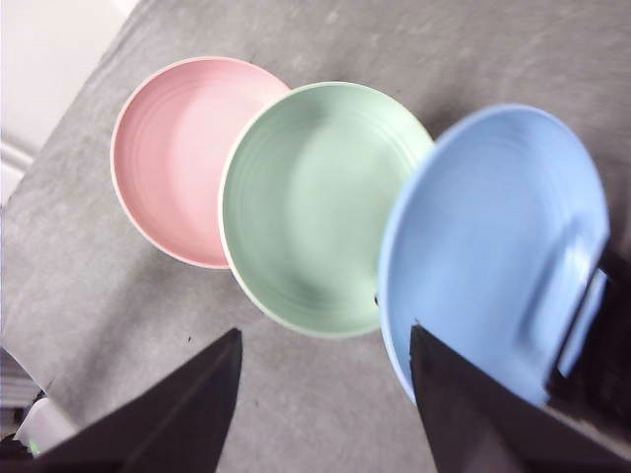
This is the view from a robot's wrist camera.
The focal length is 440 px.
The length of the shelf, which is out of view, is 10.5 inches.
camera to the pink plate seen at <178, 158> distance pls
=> Approx. 434 mm
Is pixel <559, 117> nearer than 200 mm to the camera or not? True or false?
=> False
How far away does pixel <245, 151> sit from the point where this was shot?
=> Approx. 328 mm
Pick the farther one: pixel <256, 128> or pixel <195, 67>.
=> Pixel <195, 67>
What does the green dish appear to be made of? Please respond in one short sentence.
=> The green dish appears to be made of plastic.
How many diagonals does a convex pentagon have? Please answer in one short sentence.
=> A convex pentagon has five diagonals.
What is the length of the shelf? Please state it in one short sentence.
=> The length of the shelf is 10.5 inches.
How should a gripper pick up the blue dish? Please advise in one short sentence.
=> The gripper should grasp the blue dish gently by its rim and keep it level while lifting.
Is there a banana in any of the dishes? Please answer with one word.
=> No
